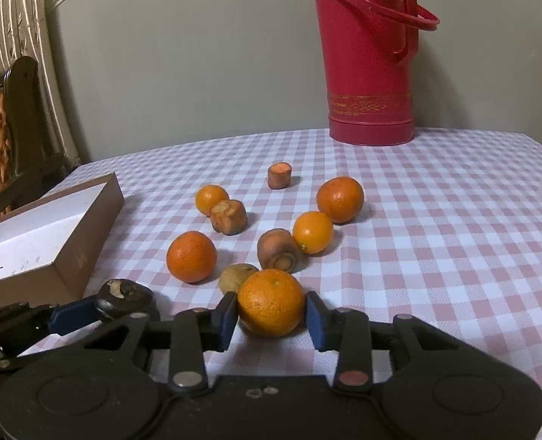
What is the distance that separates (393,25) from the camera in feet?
0.997

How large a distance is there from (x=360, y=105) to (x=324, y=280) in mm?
310

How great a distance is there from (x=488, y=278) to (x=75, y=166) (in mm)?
926

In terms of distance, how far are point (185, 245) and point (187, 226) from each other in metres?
0.087

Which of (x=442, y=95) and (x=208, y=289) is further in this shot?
(x=442, y=95)

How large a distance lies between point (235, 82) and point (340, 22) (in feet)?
0.893

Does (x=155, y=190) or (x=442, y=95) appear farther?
(x=442, y=95)

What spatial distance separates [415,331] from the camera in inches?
3.13

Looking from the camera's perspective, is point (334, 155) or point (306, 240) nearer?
point (306, 240)

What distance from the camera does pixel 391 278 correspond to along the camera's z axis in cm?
17.8

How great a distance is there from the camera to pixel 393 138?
0.398m

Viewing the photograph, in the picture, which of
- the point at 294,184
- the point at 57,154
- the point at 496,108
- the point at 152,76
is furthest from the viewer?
the point at 57,154

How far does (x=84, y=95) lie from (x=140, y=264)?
671 millimetres

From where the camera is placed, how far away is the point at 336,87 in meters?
0.405

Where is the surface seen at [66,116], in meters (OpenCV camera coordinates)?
(-0.611, -0.319, 0.641)

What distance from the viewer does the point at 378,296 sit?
0.166 metres

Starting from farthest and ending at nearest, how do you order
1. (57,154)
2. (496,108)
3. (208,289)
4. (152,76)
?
(57,154) → (152,76) → (496,108) → (208,289)

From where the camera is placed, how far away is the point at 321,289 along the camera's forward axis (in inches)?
7.14

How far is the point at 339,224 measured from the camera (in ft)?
0.791

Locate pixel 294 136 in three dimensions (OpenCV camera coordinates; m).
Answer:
(0.042, -0.155, 0.505)

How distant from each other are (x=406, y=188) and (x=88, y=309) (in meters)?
0.314

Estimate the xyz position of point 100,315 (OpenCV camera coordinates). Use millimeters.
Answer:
(-110, 60, 150)

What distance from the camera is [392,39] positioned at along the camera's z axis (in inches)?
12.51
